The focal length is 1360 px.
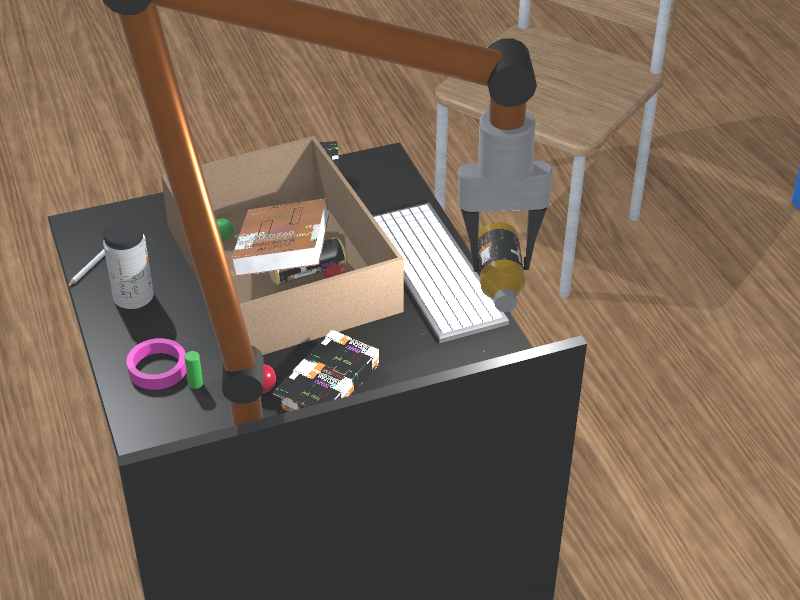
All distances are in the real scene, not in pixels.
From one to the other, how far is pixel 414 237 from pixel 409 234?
13mm

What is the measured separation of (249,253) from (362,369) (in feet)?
0.995

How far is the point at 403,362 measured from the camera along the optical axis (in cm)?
228.4

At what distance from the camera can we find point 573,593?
9.028 ft

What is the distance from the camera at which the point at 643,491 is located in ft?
9.693

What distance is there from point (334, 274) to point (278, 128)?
65.48 inches

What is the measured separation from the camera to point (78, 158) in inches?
152.38

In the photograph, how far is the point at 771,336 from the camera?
3327 millimetres

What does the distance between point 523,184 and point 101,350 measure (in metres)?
0.883

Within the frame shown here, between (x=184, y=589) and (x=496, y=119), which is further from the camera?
(x=184, y=589)

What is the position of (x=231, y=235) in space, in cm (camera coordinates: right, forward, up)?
(-31.0, 250.5, 11.9)

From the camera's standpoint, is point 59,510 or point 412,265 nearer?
point 412,265

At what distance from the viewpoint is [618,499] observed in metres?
2.937

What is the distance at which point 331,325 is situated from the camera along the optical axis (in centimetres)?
232.3

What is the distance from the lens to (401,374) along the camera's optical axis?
2.262m

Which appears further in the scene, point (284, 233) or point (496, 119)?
point (284, 233)

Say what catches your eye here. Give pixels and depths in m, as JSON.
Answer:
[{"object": "pen", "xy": [87, 267], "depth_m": 2.451}, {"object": "box", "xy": [327, 373], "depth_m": 2.211}]

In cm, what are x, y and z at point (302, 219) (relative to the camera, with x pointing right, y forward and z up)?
(-17.5, 244.5, 14.4)
